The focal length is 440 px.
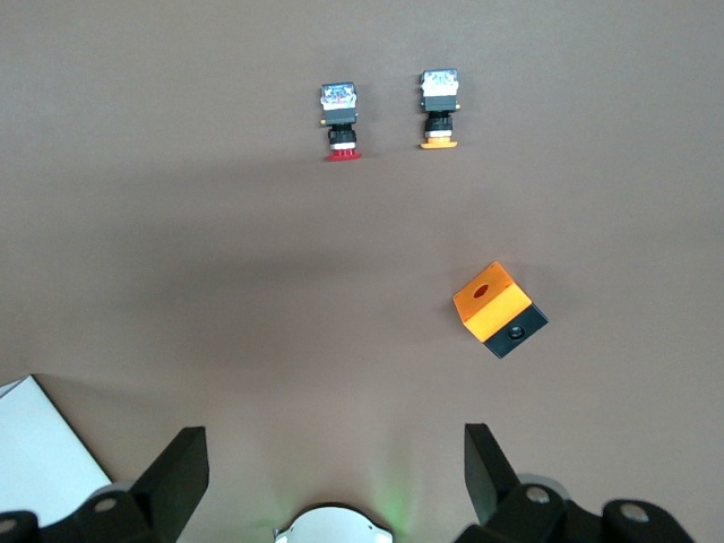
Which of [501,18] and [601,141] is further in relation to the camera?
[601,141]

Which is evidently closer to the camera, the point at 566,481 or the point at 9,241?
the point at 9,241

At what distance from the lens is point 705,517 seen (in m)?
0.679

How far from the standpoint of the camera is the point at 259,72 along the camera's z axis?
0.465 meters

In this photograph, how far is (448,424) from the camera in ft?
2.049

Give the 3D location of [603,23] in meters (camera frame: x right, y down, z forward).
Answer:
(0.244, -0.256, 0.444)

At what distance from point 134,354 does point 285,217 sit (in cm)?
29.0

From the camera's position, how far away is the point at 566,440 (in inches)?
24.87

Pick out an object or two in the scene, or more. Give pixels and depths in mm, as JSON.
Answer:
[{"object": "orange block", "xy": [497, 308], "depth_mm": 479}, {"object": "red-capped button", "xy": [339, 115], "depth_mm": 453}, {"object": "yellow-capped button", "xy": [439, 108], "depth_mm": 452}]

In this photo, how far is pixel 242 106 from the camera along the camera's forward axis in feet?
1.565

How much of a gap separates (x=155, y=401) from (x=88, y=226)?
0.257 meters

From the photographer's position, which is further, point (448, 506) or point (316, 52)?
point (448, 506)

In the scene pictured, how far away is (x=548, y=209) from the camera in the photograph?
0.513 m

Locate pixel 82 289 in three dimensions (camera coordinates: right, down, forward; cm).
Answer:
(-36.3, 2.0, 55.8)

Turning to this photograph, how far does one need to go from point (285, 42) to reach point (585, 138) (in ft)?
1.122

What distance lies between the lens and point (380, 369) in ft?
1.948

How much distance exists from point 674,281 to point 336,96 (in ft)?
1.536

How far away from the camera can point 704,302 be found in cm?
55.2
